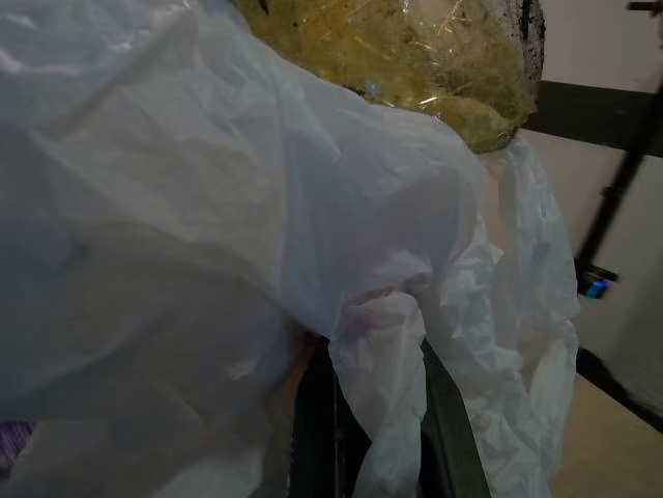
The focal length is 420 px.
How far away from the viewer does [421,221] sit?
8.1cm

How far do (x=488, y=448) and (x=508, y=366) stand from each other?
0.021 meters

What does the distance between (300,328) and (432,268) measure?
29 mm

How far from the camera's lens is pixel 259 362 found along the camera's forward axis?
8.3cm

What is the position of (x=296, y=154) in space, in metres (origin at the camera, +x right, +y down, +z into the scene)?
(-0.006, -0.015, 0.071)

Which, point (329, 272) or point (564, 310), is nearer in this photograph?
point (329, 272)

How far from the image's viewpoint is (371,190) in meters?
0.075

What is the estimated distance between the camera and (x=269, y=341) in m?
0.082

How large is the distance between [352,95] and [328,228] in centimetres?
2.6

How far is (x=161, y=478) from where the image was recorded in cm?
9.7

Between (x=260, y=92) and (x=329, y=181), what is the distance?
1.9 centimetres

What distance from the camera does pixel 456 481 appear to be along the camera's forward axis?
63 millimetres

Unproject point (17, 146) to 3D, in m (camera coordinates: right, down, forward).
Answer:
(-0.046, -0.014, 0.063)

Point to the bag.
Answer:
(207, 258)

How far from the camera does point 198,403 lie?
8.3 centimetres

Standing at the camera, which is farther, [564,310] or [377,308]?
[564,310]

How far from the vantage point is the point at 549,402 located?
0.139 meters

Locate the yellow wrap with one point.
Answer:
(415, 52)

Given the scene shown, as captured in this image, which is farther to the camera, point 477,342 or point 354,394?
point 477,342
